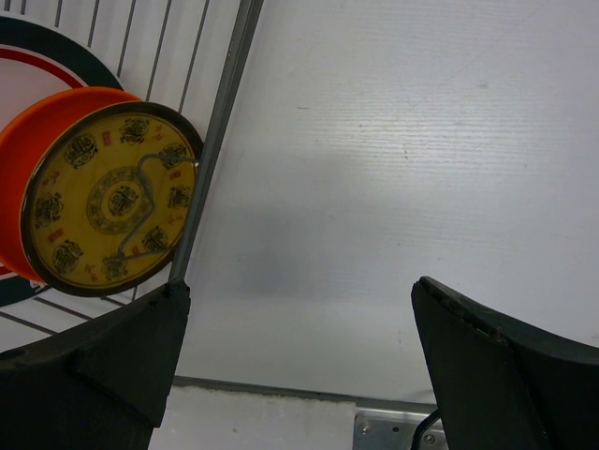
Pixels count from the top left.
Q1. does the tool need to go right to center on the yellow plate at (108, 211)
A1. no

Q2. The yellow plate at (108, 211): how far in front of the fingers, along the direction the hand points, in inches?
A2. I'd say 4.1 inches.

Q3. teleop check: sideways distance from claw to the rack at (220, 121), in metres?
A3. Just about 0.068 metres left.

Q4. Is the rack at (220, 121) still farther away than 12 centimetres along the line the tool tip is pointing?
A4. yes

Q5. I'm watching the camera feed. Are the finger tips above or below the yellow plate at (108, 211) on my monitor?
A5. The finger tips appear below the yellow plate at (108, 211) in the picture.

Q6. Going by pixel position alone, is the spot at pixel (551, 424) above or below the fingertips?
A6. In the camera image, the spot at pixel (551, 424) is below the fingertips.

